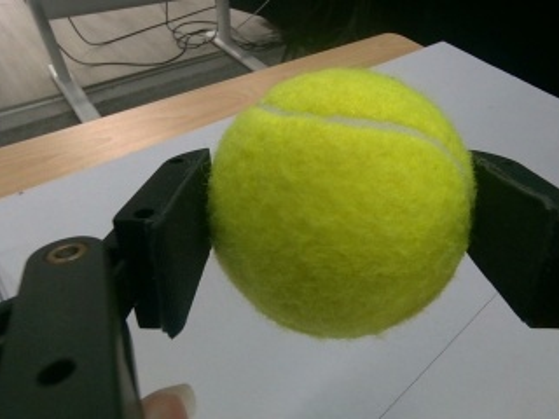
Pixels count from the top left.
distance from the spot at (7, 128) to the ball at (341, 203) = 175.0 cm.
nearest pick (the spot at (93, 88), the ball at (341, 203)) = The ball at (341, 203).
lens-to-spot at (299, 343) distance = 23.9 cm.
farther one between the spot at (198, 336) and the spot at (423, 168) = The spot at (198, 336).
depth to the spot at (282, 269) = 8.8 cm.
